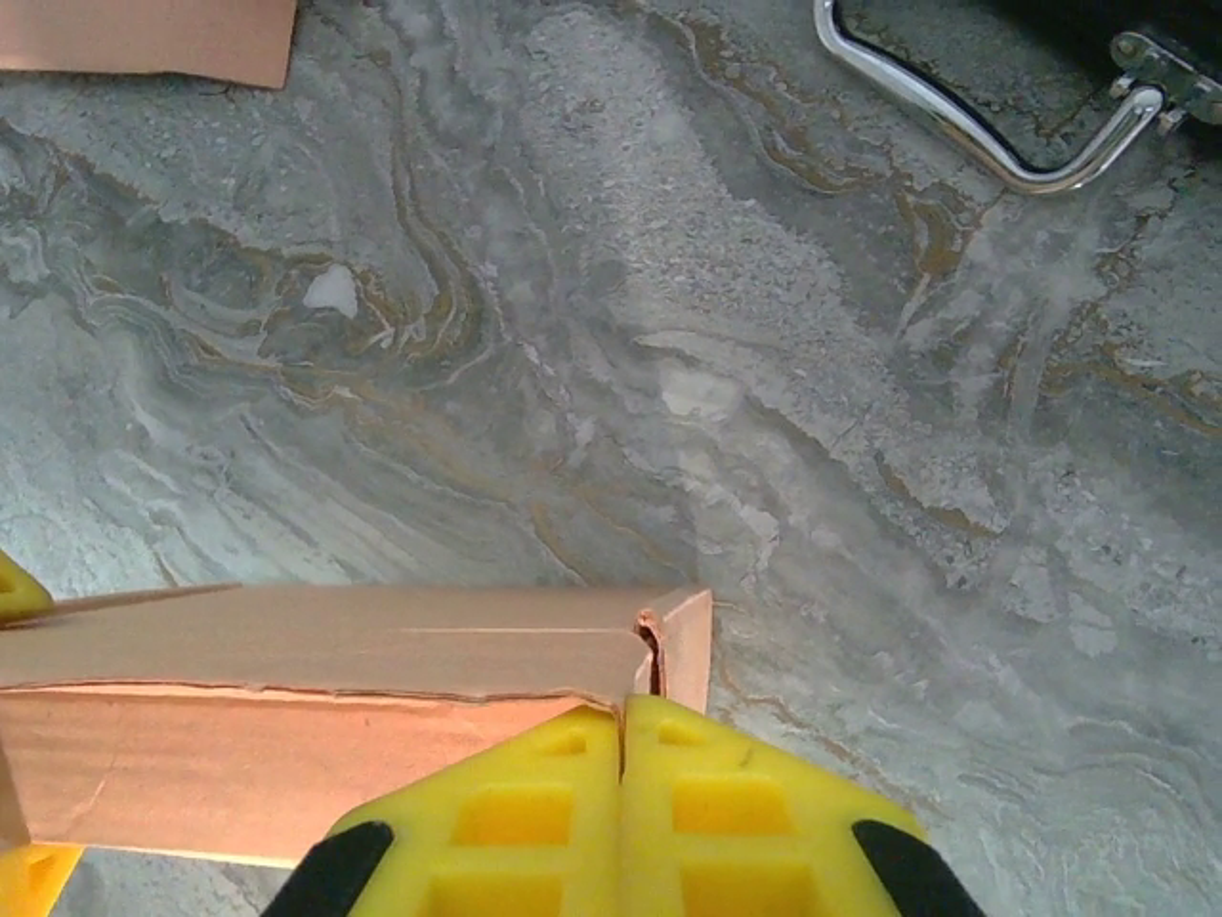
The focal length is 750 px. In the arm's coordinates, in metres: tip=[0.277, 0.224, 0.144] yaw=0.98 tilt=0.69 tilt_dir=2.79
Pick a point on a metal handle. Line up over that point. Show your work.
Metal handle: pixel (974, 125)
Spot straight below the gripper: (705, 677)
Gap right in the image ≈ 0.087 m
Gap up in the image ≈ 0.155 m
Image right, in the arm's axes = (cos(yaw), sin(yaw)) = (cos(0.98), sin(0.98)) = (0.557, 0.830)
Image up, in the arm's axes = (-sin(yaw), cos(yaw)) = (-0.830, 0.557)
Move = gap right * image right + gap up * image up = 0.087 * (0.557, 0.830) + 0.155 * (-0.830, 0.557) = (-0.080, 0.159) m
Target = tip + move = (0.277, 0.224) + (-0.080, 0.159) = (0.197, 0.383) m
Length of the move = sqrt((-0.080)^2 + 0.159^2) = 0.178 m
Lined up before the move (within 0.02 m)? 0.178 >= 0.02, so no
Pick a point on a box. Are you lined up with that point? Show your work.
Box: pixel (287, 705)
Spot straight below the gripper: (705, 677)
Gap right in the image ≈ -0.054 m
Gap up in the image ≈ 0.003 m
Image right, in the arm's axes = (cos(yaw), sin(yaw)) = (cos(0.98), sin(0.98)) = (0.557, 0.830)
Image up, in the arm's axes = (-sin(yaw), cos(yaw)) = (-0.830, 0.557)
Move = gap right * image right + gap up * image up = -0.054 * (0.557, 0.830) + 0.003 * (-0.830, 0.557) = (-0.033, -0.043) m
Target = tip + move = (0.277, 0.224) + (-0.033, -0.043) = (0.244, 0.181) m
Length of the move = sqrt((-0.033)^2 + (-0.043)^2) = 0.054 m
Lined up (within 0.02 m)? 0.054 >= 0.02, so no
